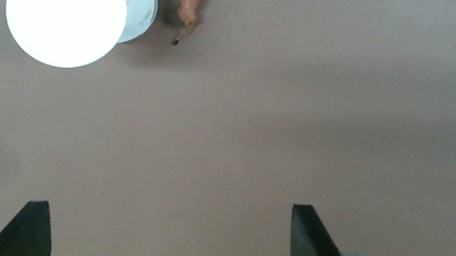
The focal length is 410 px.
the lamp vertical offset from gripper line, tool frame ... 10.8 cm up
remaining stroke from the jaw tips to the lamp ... 24.9 cm
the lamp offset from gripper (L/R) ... 11.3 cm to the left
